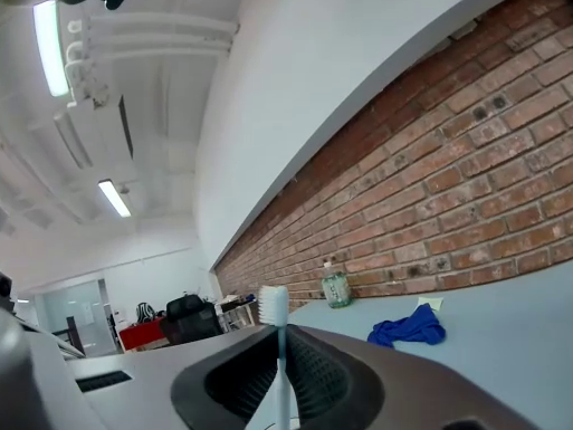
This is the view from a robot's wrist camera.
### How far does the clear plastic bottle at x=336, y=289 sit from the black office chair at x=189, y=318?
Approximately 1444 mm.

